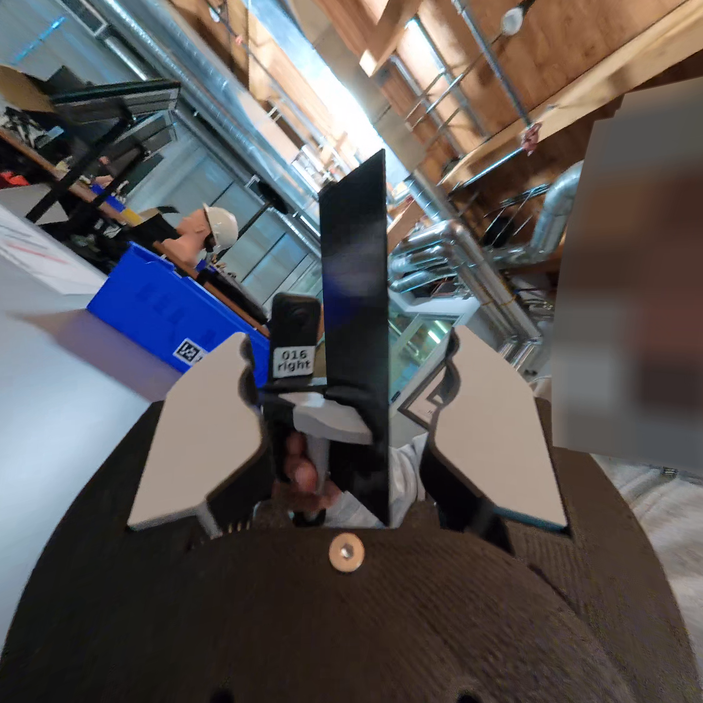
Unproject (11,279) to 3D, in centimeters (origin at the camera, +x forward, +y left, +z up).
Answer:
(30.9, 35.5, 7.6)

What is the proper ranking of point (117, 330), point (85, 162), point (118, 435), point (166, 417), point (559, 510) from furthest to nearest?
point (85, 162)
point (117, 330)
point (118, 435)
point (166, 417)
point (559, 510)

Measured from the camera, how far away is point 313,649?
40 mm

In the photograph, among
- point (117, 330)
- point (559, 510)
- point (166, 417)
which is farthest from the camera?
point (117, 330)

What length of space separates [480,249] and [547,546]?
2.990 m

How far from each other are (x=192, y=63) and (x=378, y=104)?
10.712 ft

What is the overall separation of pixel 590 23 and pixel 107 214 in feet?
13.312

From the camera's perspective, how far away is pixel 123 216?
3.306m

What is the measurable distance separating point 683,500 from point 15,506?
0.429 m

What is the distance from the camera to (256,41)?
10.838 ft

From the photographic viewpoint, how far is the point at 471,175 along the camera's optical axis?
2730 mm

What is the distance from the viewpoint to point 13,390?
0.188 m

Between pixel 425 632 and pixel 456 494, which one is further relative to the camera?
pixel 456 494

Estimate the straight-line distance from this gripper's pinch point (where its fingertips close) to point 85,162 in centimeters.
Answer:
120.3

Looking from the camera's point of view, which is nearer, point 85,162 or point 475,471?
point 475,471

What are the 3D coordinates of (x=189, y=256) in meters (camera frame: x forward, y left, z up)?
(1.618, 0.889, 0.521)

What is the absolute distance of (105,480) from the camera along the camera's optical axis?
0.065m

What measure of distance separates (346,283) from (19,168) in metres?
3.050

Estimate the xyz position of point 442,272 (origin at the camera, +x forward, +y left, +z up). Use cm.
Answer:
(360.4, -110.7, 96.4)

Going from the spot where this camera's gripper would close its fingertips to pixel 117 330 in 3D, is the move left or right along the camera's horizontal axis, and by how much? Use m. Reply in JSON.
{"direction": "left", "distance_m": 0.307}

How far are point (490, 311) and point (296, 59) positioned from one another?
9.277ft

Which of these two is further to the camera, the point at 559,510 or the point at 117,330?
the point at 117,330

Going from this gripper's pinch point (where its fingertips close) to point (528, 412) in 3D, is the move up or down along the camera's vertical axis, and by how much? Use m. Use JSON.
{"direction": "down", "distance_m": 0.026}

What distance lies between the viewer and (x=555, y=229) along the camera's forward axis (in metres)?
2.153

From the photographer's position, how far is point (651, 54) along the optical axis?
1465 millimetres

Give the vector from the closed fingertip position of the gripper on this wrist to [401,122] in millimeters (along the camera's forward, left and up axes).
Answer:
(2332, -424, 1910)

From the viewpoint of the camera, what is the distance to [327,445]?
0.177 m
